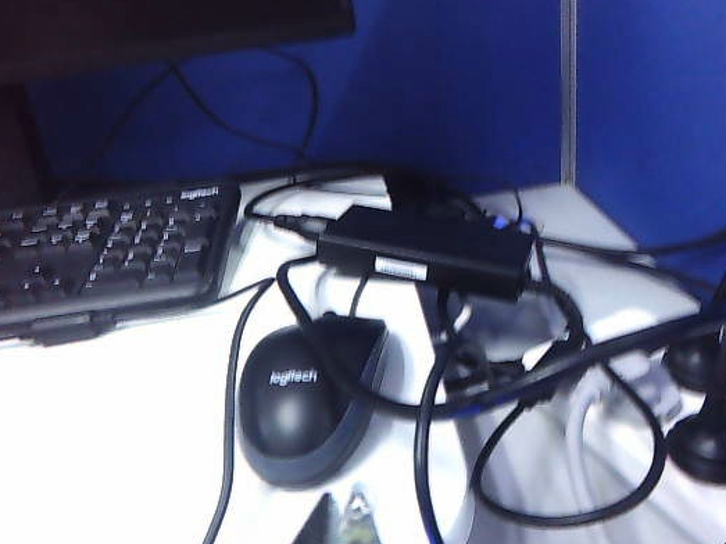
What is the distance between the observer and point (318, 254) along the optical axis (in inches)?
15.92

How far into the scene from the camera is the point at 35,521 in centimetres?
26.3

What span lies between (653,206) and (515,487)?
0.899ft

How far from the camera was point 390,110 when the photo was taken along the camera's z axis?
62.4 cm

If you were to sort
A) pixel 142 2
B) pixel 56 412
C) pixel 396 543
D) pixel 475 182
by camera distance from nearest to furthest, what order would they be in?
pixel 396 543 → pixel 56 412 → pixel 142 2 → pixel 475 182

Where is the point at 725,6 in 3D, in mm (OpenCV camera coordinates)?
(207, -152, 348)

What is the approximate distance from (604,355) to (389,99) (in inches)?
19.19

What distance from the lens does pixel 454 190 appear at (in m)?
0.61

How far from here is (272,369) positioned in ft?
0.88

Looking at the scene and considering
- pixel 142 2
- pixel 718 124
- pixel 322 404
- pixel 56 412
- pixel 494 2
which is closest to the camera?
pixel 322 404

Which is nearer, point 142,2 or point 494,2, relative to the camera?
point 142,2

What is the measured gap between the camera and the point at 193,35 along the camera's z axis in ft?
1.44

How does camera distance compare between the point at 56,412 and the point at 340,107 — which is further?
the point at 340,107

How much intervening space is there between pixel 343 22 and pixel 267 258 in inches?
6.84

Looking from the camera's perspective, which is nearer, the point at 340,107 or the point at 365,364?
the point at 365,364

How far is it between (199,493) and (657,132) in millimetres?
392

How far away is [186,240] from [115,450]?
0.584 feet

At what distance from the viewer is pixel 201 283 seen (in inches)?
15.72

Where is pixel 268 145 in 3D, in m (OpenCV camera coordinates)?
(-0.094, -0.127, 0.632)

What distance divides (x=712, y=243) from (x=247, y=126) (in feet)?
1.40

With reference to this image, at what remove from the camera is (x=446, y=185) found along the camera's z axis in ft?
2.03

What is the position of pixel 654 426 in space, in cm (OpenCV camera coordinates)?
(10.3, 5.5, 21.9)

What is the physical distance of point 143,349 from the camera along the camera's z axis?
36.8 centimetres
